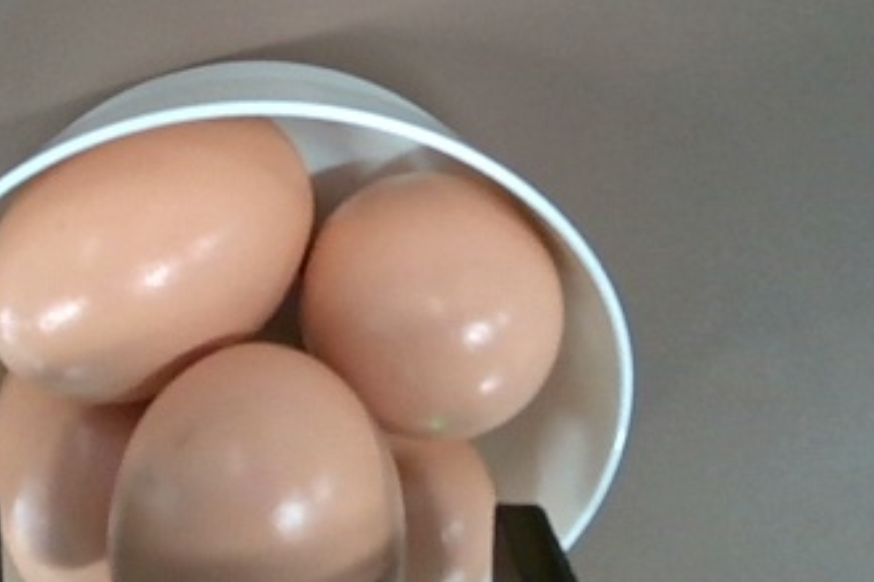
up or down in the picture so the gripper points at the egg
Up
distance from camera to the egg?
0.136 m
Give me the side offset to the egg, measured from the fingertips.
0.002 m right
